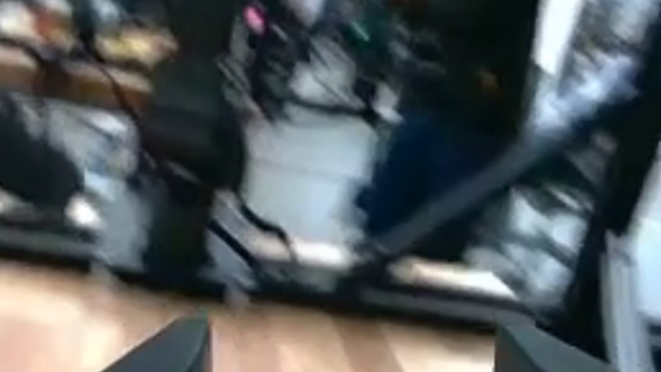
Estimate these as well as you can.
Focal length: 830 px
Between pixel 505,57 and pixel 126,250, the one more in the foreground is pixel 126,250.
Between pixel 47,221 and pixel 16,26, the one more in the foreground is pixel 47,221.
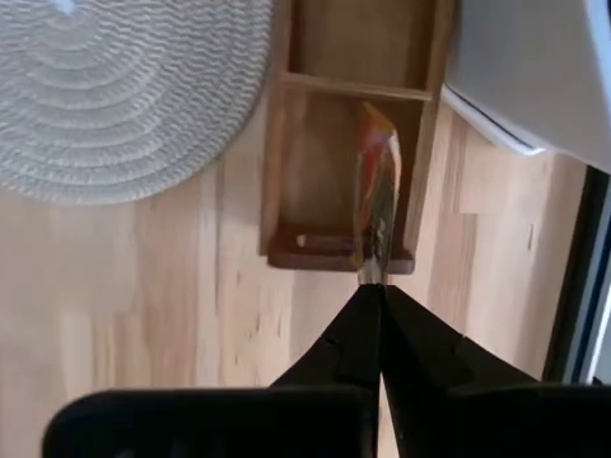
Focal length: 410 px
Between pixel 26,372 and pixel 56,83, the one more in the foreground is pixel 56,83.
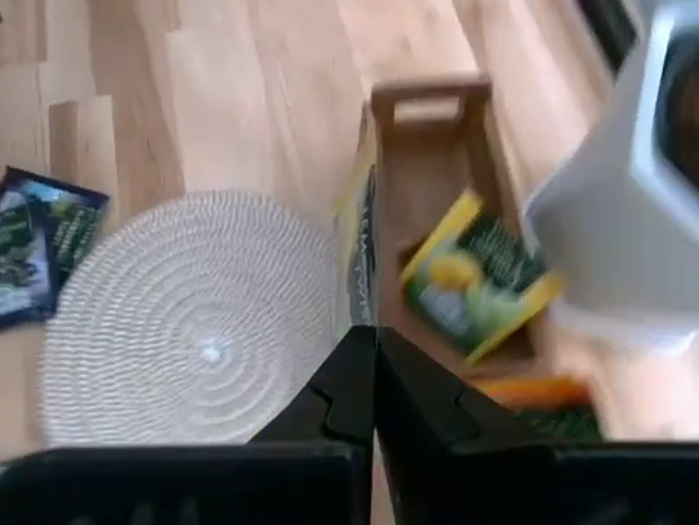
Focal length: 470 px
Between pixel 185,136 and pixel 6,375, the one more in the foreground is pixel 6,375.
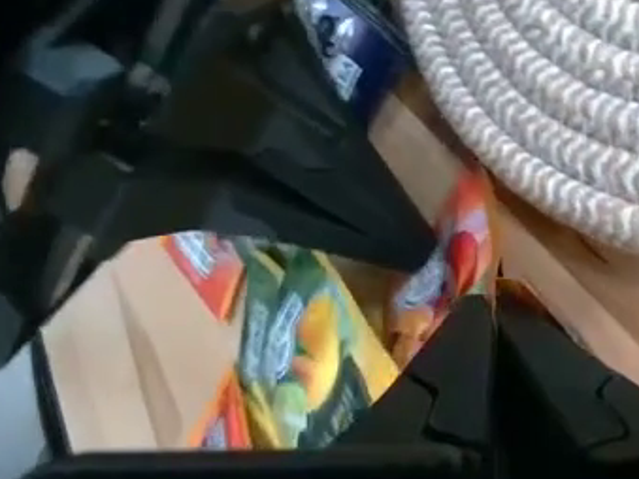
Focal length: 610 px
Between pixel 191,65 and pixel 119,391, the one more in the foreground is pixel 191,65.
